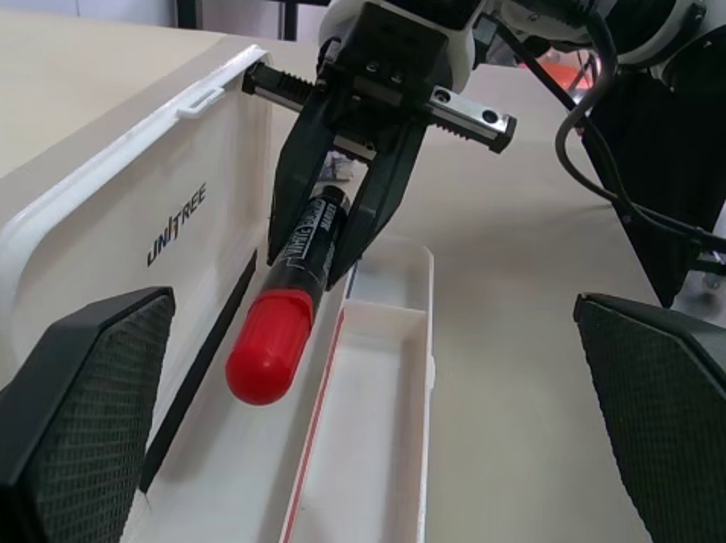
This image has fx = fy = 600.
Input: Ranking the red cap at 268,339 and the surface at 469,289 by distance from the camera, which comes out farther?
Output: surface at 469,289
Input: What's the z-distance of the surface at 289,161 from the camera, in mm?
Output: 215
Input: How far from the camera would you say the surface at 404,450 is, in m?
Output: 0.206
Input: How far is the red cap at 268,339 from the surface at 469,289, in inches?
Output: 6.4
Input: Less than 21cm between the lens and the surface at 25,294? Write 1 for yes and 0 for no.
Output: 1
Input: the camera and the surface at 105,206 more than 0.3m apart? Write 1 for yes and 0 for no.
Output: 0
